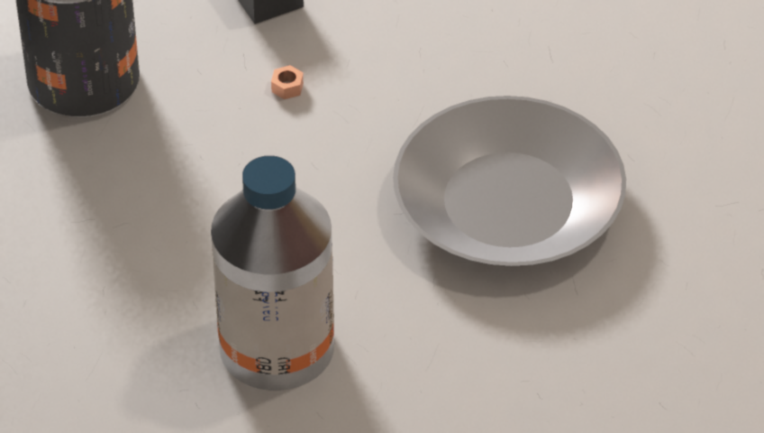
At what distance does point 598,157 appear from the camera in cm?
176.3

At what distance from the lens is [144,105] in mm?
1820

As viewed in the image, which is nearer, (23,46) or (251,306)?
(251,306)

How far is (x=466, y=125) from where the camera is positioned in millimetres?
1785

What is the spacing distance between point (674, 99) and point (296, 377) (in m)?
0.341

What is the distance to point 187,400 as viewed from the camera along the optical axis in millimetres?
1654

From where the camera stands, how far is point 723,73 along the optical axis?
183.9 centimetres

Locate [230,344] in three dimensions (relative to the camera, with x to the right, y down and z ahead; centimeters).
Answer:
(-9.0, 7.5, 164.5)

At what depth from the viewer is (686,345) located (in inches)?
66.18

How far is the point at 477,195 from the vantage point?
1.760m

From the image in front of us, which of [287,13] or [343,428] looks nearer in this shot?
[343,428]

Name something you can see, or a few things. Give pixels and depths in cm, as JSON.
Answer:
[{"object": "plate", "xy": [509, 180], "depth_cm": 176.8}]

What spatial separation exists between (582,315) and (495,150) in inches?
5.64

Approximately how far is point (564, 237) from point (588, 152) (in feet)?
0.228

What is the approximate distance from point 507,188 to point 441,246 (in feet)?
0.268

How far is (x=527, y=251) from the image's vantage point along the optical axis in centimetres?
172.1

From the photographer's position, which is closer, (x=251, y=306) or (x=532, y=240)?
(x=251, y=306)

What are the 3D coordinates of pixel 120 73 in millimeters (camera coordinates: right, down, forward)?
(-169, -92, 1795)
